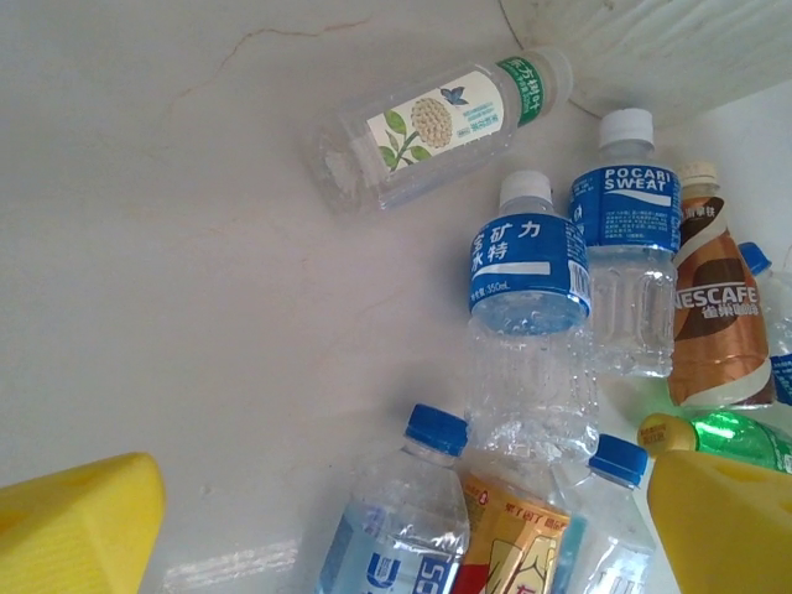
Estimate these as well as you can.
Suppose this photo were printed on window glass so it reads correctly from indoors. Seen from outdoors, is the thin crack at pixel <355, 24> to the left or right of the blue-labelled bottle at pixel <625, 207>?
Right.

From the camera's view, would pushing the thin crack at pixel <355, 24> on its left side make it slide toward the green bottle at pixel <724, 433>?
Yes.

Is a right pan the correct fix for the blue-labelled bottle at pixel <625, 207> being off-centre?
Yes.

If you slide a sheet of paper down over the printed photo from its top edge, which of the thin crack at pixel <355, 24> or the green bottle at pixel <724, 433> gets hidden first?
The thin crack.

